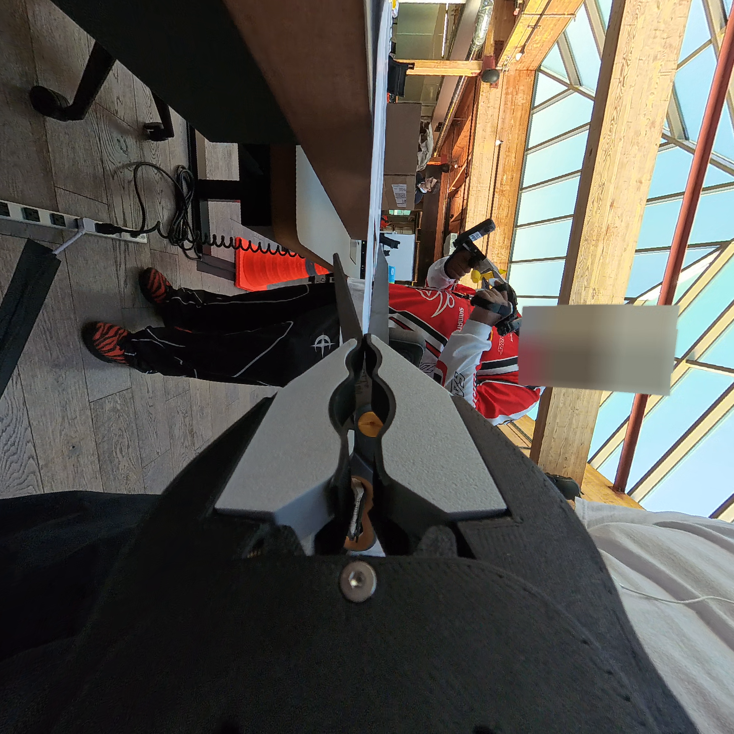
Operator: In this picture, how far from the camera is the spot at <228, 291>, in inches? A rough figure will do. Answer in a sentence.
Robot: Looking through the camera, the spot at <228, 291> is about 70 inches away.
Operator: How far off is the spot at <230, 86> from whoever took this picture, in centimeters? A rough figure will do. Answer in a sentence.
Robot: Along the camera's viewing axis, the spot at <230, 86> is 17 centimeters out.
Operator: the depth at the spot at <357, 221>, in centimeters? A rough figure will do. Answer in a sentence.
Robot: The distance from the camera to the spot at <357, 221> is 26 centimeters.
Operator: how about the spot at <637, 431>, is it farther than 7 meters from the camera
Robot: No.
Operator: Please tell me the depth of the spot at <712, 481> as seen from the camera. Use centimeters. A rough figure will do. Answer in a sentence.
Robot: The spot at <712, 481> has a depth from the camera of 335 centimeters.
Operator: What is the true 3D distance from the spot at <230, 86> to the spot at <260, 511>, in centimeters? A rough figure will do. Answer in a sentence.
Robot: In the real scene, the spot at <230, 86> and the spot at <260, 511> are separated by 22 centimeters, point to point.
